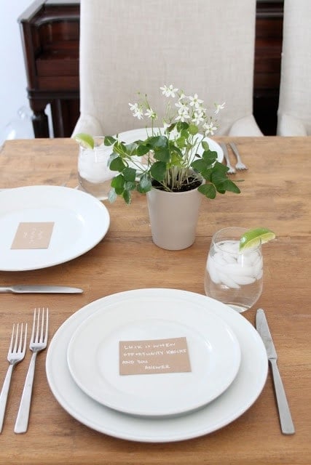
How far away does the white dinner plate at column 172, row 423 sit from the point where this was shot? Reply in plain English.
The distance between the lens and the white dinner plate at column 172, row 423 is 93.0 centimeters.
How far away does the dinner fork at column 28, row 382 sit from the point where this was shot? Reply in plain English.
The distance between the lens and the dinner fork at column 28, row 382 is 99.4 centimeters.
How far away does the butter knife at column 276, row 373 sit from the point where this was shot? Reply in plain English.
The distance between the lens and the butter knife at column 276, row 373 is 101.1 centimeters.
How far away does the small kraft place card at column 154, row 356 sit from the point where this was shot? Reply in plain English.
The distance between the lens and the small kraft place card at column 154, row 356 is 102.2 centimeters.
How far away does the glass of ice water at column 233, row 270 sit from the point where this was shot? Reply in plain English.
The distance between the lens and the glass of ice water at column 233, row 270 is 108.8 centimeters.
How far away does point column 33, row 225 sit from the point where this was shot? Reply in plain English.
The distance between the lens and point column 33, row 225 is 133.5 centimeters.
